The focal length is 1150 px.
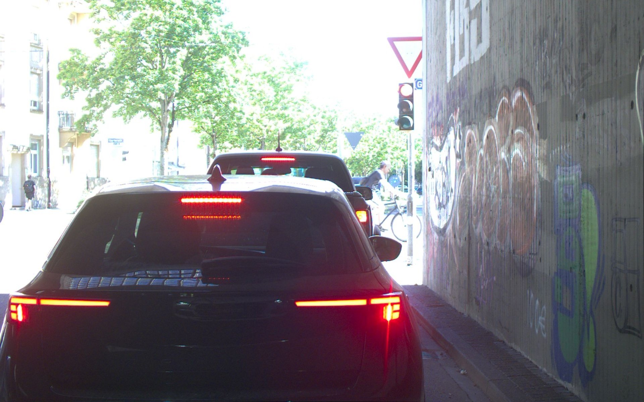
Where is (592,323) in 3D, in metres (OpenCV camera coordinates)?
(1.72, 0.80, 7.27)

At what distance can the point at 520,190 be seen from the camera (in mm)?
9736

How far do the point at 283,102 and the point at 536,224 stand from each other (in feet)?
231

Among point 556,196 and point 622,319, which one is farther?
point 556,196

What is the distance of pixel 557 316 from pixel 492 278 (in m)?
2.74

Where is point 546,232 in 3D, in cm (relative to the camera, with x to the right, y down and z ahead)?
(171, 27, 869)

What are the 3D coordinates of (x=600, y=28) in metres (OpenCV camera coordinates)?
(1.73, -1.04, 7.10)

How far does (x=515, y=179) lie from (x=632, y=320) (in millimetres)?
3584

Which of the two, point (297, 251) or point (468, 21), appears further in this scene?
point (468, 21)

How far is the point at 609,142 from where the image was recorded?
22.7ft

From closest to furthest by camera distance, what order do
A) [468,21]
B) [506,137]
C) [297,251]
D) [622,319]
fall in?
[297,251] < [622,319] < [506,137] < [468,21]

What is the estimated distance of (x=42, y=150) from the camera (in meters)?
58.7

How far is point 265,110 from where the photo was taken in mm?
67202

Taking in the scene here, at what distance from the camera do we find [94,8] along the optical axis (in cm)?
6282

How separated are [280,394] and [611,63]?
3.54 m

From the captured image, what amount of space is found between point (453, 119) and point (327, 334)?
9.74 m

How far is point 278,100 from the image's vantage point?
226 feet

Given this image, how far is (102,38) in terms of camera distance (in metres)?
59.8

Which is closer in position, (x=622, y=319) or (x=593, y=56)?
(x=622, y=319)

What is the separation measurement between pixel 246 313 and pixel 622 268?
10.0 ft

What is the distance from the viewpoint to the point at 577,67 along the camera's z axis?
7.65m

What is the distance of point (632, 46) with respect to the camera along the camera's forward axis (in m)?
6.44

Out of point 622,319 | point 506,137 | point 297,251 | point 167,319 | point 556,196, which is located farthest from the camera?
point 506,137
